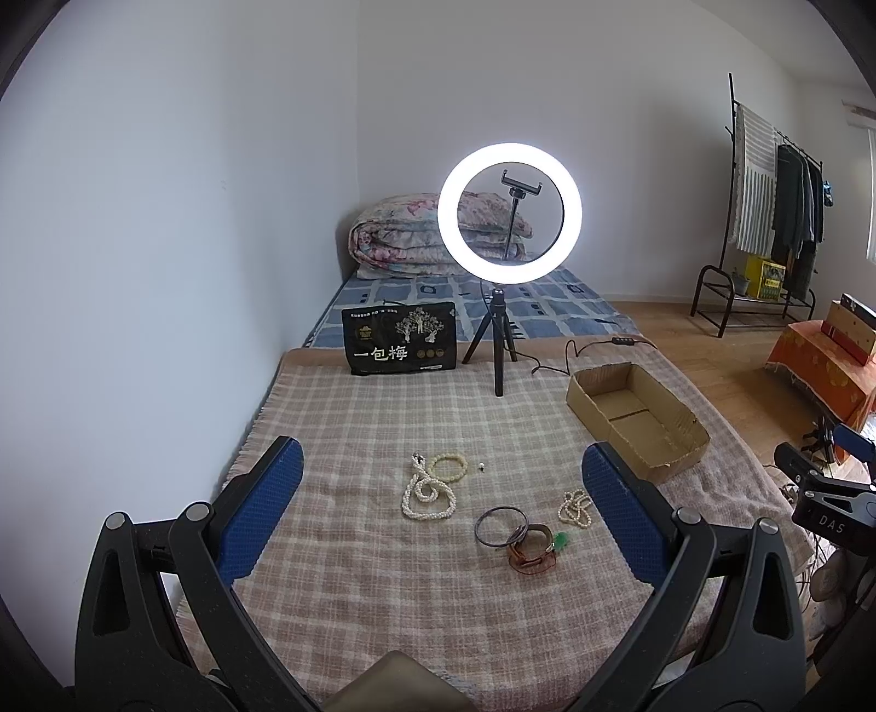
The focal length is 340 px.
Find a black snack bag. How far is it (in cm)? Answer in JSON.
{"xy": [390, 337], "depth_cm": 69.7}
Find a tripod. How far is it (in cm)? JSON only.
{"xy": [497, 313], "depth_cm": 65.4}
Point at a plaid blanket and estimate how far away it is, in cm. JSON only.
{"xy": [351, 582], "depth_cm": 32.3}
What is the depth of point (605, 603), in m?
0.28
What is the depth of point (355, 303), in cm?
115.0
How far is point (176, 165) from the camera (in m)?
0.32
